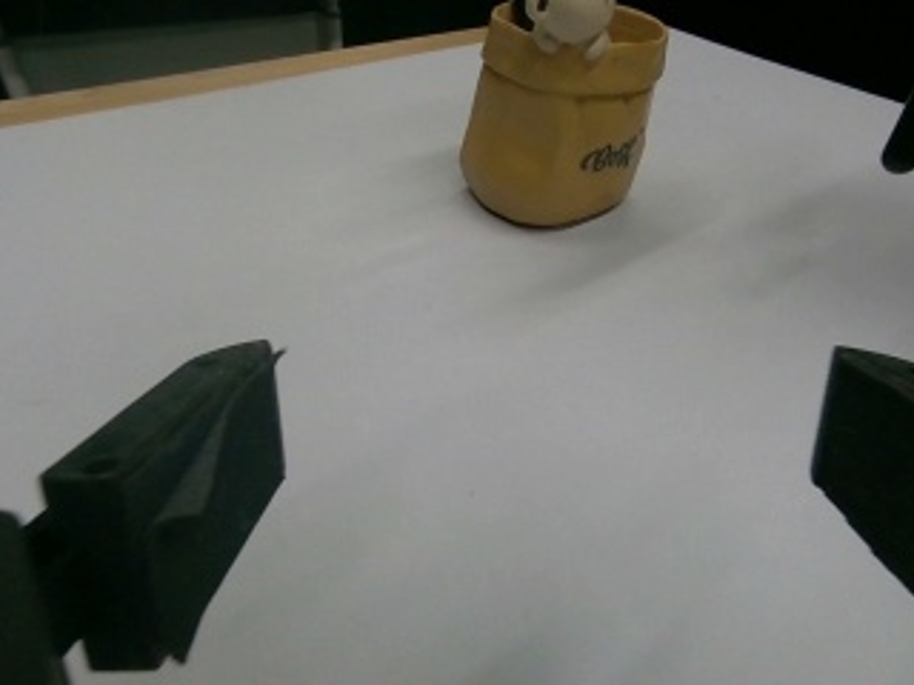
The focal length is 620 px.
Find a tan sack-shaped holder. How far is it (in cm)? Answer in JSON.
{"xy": [555, 135], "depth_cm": 24.7}
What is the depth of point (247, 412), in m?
0.079
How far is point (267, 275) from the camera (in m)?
0.235
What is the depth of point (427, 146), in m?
0.332
